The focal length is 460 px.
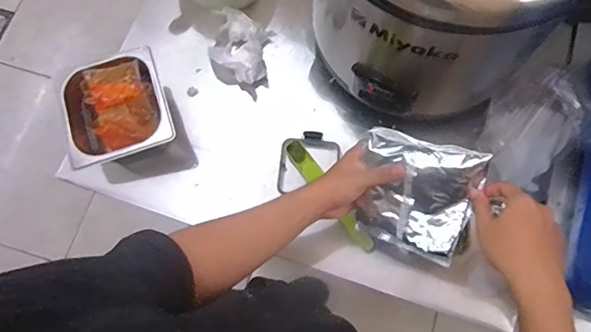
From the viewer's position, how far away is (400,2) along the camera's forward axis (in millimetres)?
560

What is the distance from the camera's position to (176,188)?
0.82 metres

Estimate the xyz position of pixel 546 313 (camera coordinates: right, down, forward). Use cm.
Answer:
(22.9, 13.4, 42.1)

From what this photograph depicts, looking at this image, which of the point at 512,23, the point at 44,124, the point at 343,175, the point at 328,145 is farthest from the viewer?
the point at 44,124

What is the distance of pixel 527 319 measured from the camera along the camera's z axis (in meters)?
0.43

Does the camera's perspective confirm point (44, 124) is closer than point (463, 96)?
No

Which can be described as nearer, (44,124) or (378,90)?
(378,90)

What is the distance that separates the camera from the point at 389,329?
159.4cm

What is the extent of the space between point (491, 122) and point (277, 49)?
40.7cm

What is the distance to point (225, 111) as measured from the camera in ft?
2.77

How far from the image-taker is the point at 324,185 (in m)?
0.60

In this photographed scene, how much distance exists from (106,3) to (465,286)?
1803mm

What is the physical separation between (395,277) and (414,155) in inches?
10.66

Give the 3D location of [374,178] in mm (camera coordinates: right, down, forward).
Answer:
(102, 16, 590)

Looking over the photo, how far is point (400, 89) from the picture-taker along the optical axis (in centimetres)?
69.4

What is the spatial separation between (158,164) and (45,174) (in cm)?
137.5

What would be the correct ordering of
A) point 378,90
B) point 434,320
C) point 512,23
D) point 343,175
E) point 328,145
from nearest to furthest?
point 512,23 < point 343,175 < point 378,90 < point 328,145 < point 434,320

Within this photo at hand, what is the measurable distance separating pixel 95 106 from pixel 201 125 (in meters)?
0.18

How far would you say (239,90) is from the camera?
847 mm

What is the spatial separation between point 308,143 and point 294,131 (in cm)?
3.9

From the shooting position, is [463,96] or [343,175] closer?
[343,175]

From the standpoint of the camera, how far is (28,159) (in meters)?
1.96

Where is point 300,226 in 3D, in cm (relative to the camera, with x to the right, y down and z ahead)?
(0.8, 7.8, 60.4)
